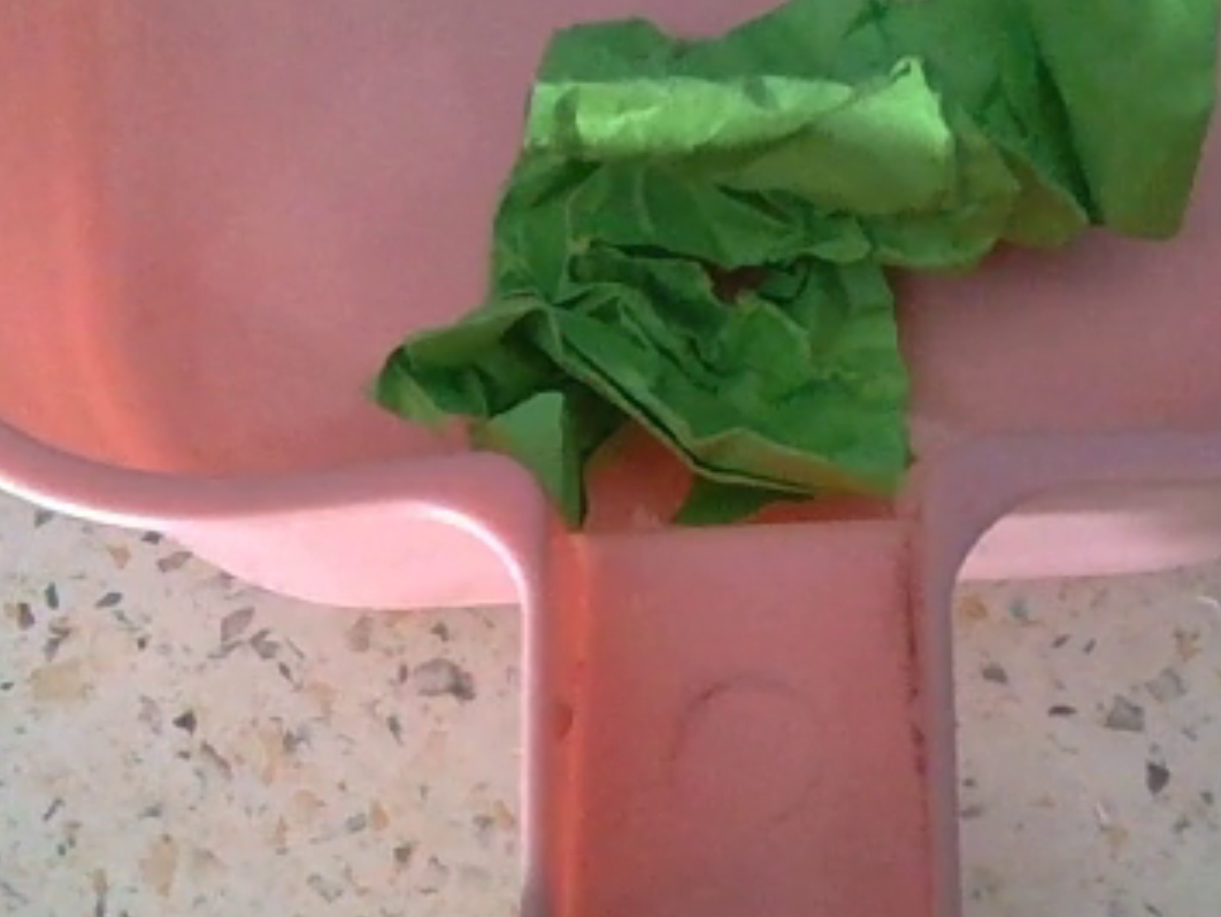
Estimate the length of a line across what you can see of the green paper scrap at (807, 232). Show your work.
True size ≈ 7.5 cm
Endpoints: (377, 388), (1211, 86)
Apparent size = √((1211 − 377)² + (388 − 86)²) = 887 px
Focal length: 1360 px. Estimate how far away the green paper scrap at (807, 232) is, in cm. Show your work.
Depth = focal length × true size ÷ apparent size = 1360 × 7.5 ÷ 887 = 11.5 cm
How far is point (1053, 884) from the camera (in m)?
0.11
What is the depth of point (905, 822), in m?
0.08
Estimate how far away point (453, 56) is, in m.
0.14
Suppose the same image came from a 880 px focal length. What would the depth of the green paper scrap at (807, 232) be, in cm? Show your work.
Depth = focal length × true size ÷ apparent size = 880 × 7.5 ÷ 887 = 7.4 cm
